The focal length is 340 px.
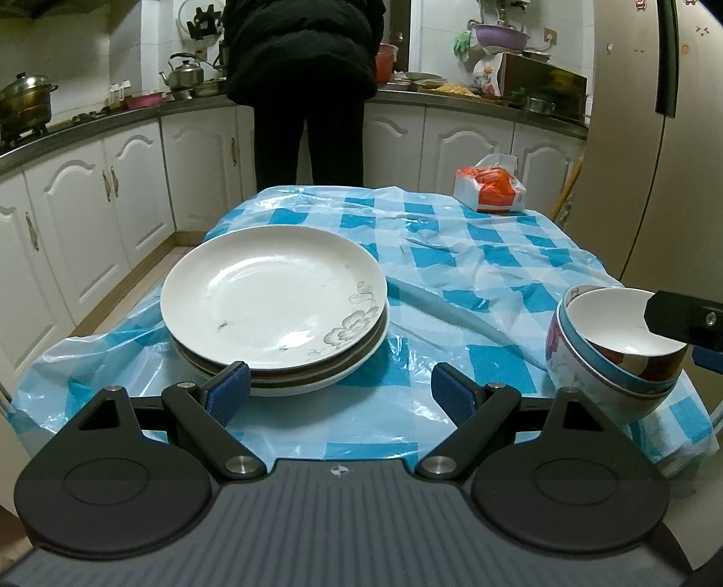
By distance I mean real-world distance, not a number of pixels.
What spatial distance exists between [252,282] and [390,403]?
144 mm

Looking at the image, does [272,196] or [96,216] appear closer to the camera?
[272,196]

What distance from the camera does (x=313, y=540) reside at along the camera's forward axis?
0.040 m

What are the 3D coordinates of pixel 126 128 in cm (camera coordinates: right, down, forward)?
(-81.1, -58.5, 94.7)

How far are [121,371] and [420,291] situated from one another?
0.811ft

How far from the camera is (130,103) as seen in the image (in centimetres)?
112.7

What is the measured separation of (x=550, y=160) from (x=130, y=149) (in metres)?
1.634

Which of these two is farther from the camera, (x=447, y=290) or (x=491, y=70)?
(x=491, y=70)

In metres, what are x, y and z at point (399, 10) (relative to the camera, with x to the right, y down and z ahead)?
(0.281, -1.413, 1.271)

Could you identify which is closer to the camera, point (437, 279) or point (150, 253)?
point (437, 279)

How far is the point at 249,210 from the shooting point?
459 millimetres

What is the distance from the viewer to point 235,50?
0.727 m

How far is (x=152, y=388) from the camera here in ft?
0.614

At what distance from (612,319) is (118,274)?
1380 millimetres

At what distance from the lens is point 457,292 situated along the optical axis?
0.305 meters

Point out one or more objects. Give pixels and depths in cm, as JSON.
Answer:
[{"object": "plates", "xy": [274, 307], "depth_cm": 24.4}]

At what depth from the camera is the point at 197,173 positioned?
4.175 ft

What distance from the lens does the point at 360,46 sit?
0.734 m
